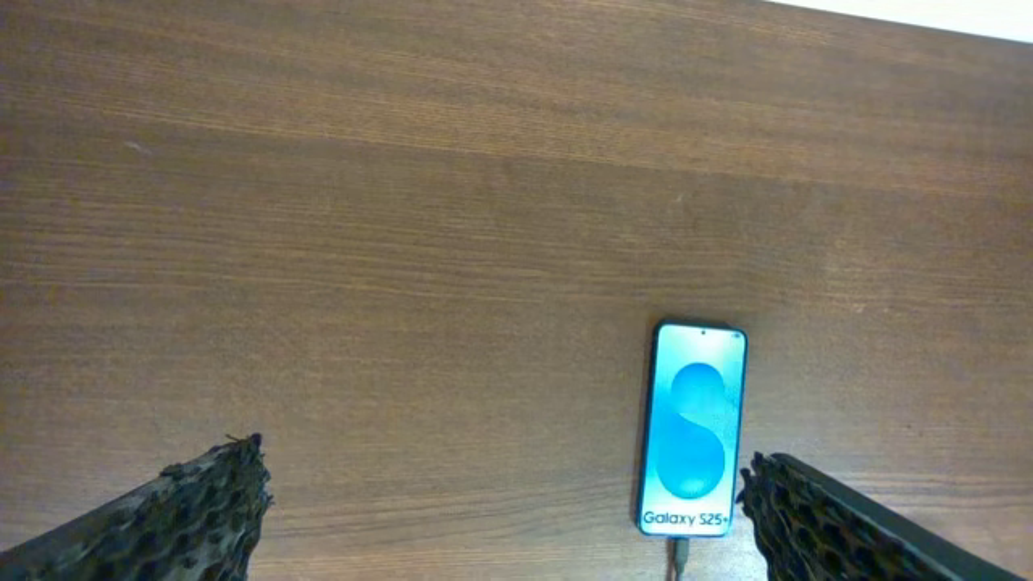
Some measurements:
Please, the length of the phone at pixel (698, 368)? Give it in inches. A rough figure will do. Spell it out.
Answer: Six inches
Along the viewing direction, how far away is the phone at pixel (698, 368)? Give it in inches. A rough figure will do. Spell it out.
Answer: Sixteen inches
